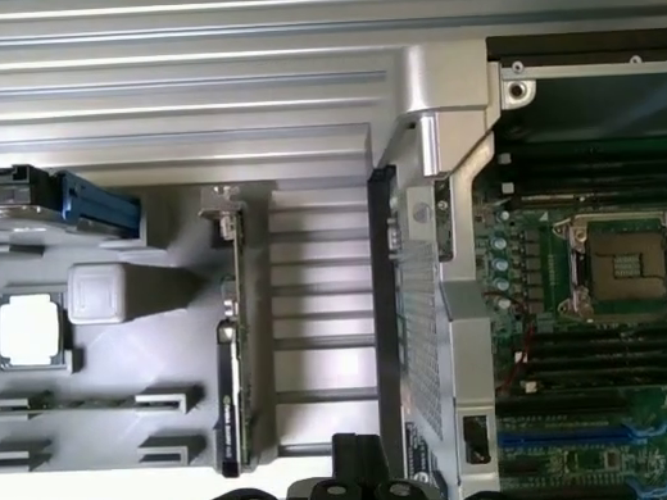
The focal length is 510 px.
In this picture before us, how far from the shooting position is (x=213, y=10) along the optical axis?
0.388 meters

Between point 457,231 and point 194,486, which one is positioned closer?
point 457,231

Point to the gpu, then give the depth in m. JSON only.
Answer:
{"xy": [232, 367], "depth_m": 0.294}

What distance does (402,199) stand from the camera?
1.038 ft

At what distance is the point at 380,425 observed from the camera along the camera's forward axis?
14.09 inches

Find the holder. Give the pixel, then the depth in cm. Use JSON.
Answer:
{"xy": [125, 367], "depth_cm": 36.8}

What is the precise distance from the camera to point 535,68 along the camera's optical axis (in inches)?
8.51

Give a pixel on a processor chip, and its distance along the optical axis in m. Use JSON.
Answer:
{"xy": [32, 327], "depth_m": 0.354}

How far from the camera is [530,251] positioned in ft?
1.168

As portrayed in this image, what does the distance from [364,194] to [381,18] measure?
0.448 ft

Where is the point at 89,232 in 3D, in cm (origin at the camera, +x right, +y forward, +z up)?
(-14.8, 29.9, 1.0)

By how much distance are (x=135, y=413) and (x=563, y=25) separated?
42.7cm

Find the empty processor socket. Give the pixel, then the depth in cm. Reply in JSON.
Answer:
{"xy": [625, 264], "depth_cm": 36.2}

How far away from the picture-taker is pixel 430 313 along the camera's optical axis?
0.241m

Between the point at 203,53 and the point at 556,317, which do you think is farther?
the point at 203,53

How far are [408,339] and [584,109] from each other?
0.166m

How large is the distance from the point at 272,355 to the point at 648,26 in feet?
1.243

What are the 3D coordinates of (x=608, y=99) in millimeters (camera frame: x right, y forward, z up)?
(142, 266, 78)

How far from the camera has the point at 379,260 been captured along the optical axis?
363 millimetres

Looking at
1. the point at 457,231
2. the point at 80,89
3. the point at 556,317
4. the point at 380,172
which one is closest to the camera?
the point at 457,231

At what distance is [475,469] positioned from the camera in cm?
20.5
